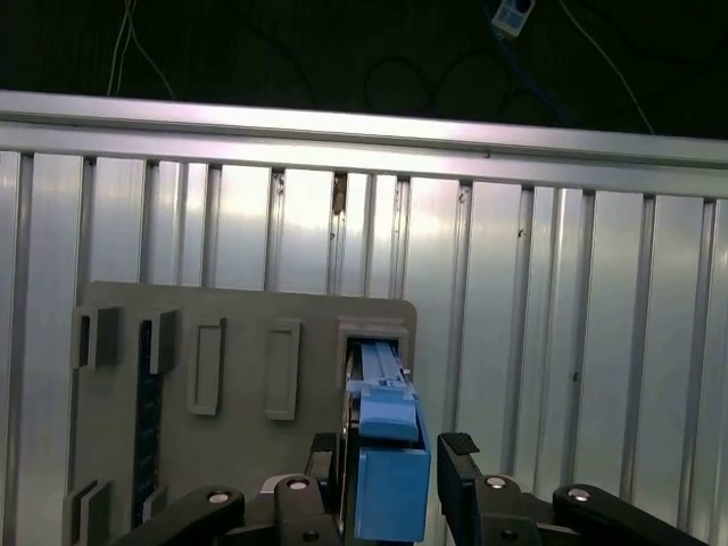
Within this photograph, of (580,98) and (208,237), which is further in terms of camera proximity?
(580,98)

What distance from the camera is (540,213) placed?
0.949ft

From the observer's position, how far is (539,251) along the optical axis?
29.0 cm

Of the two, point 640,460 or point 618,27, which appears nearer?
point 640,460

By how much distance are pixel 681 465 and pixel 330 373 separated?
242 mm

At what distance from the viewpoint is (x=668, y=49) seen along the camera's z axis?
1.131 m

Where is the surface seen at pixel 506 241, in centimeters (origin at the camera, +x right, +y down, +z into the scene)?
(9.3, -2.3, 28.9)

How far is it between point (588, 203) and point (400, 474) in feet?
0.777

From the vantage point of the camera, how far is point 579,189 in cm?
28.9

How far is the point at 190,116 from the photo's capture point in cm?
28.3

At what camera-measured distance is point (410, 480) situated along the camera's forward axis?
5.09 inches

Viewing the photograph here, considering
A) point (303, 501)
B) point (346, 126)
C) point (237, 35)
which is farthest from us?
point (237, 35)

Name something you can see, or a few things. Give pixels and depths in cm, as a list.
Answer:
- disk (394, 489): 12.9 cm

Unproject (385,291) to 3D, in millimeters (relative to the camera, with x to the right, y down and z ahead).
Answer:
(15, 9, 289)

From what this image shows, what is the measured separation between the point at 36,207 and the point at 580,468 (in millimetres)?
389

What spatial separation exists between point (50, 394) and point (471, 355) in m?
0.272

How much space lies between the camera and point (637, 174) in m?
0.288

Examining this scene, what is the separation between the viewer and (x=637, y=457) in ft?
0.962
